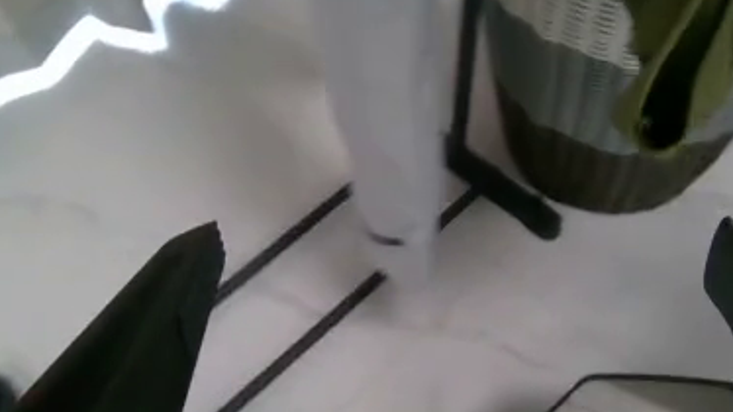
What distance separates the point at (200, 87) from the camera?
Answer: 115.3 cm, roughly.
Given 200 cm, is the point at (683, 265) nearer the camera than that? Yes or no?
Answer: Yes
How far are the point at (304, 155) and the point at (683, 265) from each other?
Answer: I get 61.1 cm.
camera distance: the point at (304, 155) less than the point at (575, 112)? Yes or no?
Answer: No
